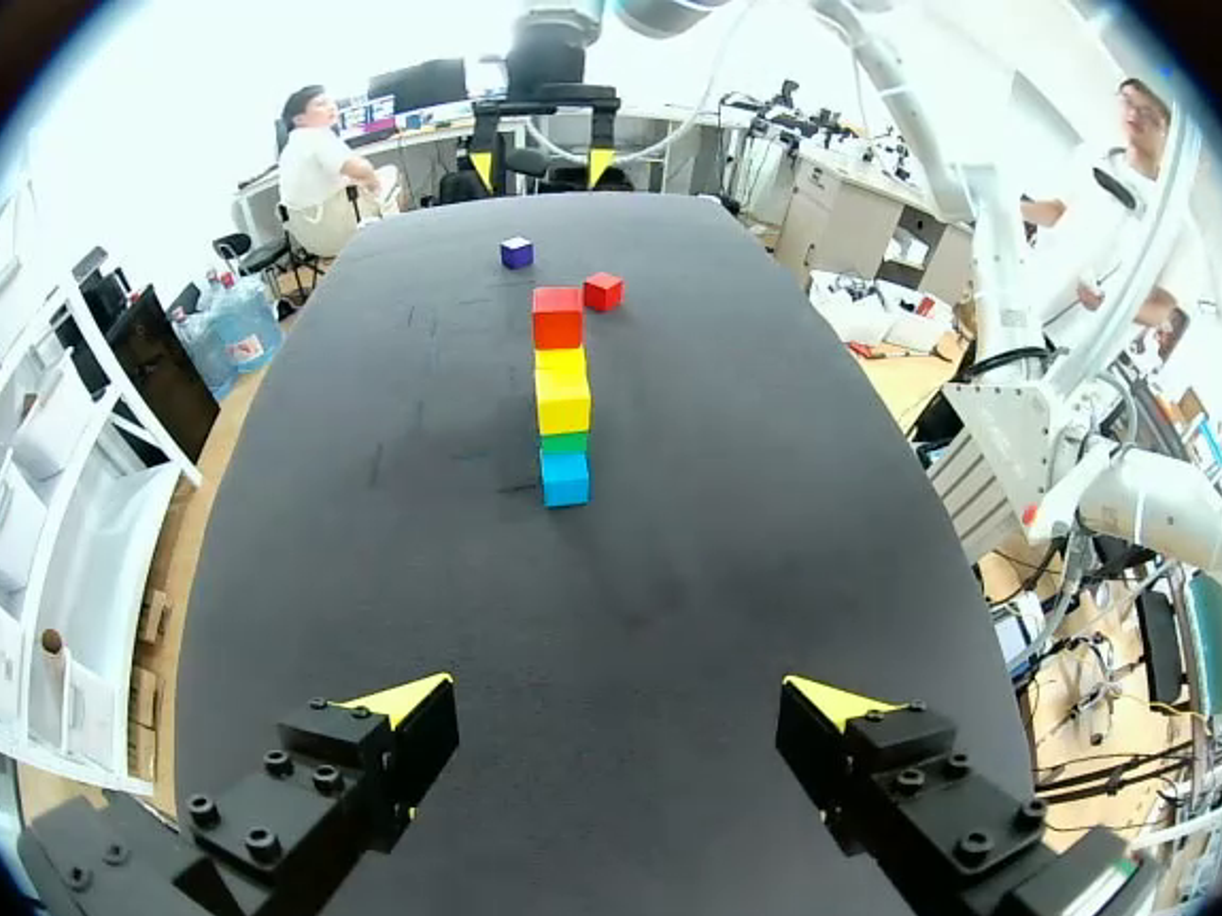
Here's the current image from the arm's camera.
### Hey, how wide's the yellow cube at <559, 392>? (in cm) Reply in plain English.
The yellow cube at <559, 392> measures 3.1 cm across.

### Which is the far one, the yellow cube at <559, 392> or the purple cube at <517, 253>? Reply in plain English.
Of the yellow cube at <559, 392> and the purple cube at <517, 253>, the more remote from the camera is the purple cube.

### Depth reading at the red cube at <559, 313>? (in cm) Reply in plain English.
The range from the camera to the red cube at <559, 313> is 25.0 cm.

